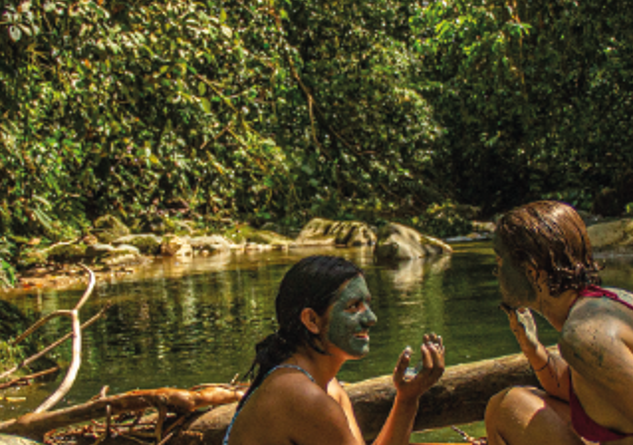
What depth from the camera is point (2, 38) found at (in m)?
10.1

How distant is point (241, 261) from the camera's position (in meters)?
17.3

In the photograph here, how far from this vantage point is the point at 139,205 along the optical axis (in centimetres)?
1736

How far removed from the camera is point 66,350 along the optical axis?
9706 millimetres

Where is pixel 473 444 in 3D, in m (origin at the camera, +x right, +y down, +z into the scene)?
(0.68, 0.96, 4.54)

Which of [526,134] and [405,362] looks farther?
[526,134]

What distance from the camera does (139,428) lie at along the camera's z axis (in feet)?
18.9

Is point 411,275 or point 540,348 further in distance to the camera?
point 411,275

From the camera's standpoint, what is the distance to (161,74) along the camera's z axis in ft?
36.9

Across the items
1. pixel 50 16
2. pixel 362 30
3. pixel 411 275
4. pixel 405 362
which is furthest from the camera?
pixel 362 30

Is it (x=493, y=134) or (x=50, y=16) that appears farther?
(x=493, y=134)

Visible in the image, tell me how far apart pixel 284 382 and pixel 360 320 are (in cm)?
34

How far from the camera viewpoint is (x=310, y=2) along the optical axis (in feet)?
64.9

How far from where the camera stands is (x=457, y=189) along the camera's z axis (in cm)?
2440

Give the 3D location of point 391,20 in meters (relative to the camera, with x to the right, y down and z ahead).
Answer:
(1.56, -4.13, 21.73)

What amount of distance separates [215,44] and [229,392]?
23.7ft

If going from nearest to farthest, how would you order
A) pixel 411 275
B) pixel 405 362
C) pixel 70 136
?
pixel 405 362
pixel 70 136
pixel 411 275

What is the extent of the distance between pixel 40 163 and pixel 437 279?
5.41 metres

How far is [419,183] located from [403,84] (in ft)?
8.43

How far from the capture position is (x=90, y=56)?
34.5 feet

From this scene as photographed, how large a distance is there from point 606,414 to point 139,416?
3.21 meters

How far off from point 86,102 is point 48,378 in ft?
10.6

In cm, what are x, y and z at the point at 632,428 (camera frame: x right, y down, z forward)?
(99, 65, 327)
